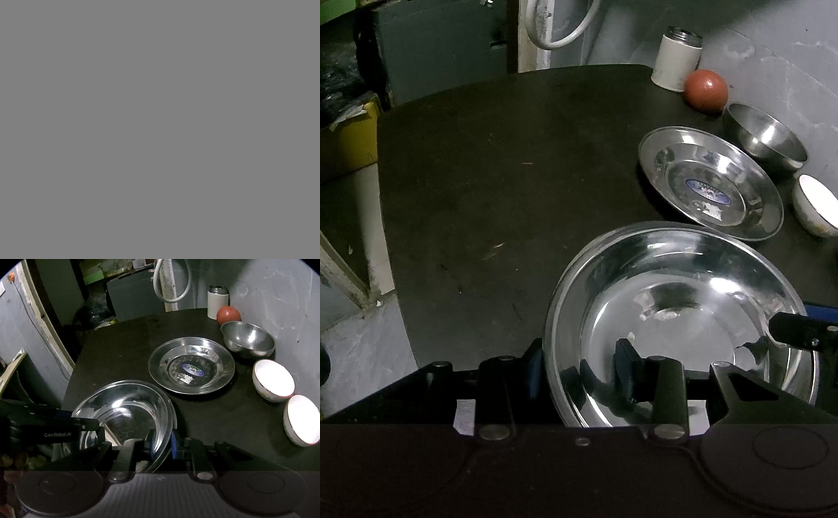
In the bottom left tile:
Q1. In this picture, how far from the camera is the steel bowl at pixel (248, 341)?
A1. 0.281m

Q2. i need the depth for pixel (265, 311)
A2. 0.231m

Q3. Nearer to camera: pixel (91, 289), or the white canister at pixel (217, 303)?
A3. the white canister at pixel (217, 303)

